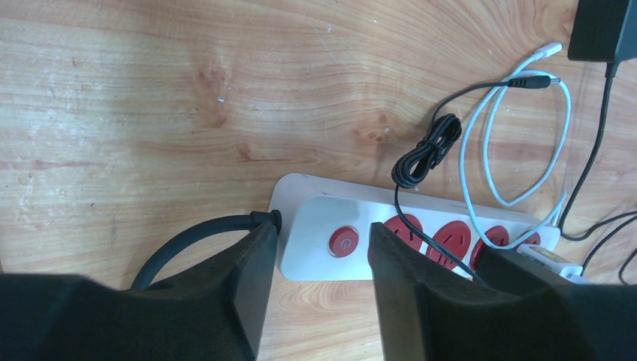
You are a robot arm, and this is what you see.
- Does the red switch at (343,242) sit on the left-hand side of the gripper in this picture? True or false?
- False.
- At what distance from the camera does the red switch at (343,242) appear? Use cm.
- 15.7 centimetres.
